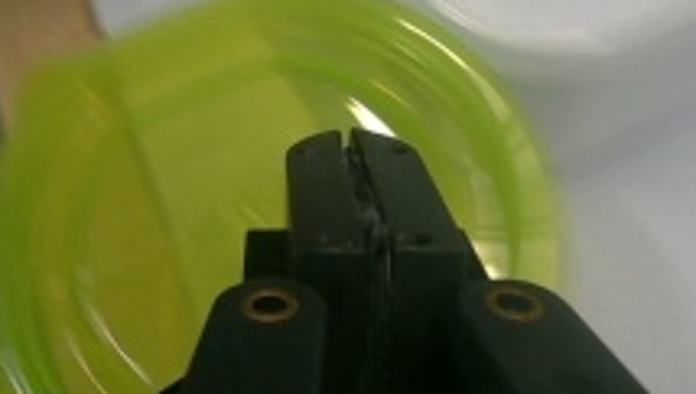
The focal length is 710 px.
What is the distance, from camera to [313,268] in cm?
8.1

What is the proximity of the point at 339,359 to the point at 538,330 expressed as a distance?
0.90 inches

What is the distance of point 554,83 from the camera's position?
20.7 centimetres

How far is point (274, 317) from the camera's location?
7.2 centimetres

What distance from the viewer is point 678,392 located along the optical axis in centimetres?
16.9

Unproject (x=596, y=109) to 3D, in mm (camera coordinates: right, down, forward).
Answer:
(69, -25, 203)

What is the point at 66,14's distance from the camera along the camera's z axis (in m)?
0.26

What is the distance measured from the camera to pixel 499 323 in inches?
2.88

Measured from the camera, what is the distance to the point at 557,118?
7.99 inches

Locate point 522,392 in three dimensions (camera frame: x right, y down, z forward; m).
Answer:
(0.015, 0.017, 0.063)

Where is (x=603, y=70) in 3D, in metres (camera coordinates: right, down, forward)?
(0.072, -0.037, 0.207)

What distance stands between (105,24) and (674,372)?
194mm

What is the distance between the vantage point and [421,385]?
0.08 metres

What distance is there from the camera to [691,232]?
0.18 m

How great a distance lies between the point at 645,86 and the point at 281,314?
166mm
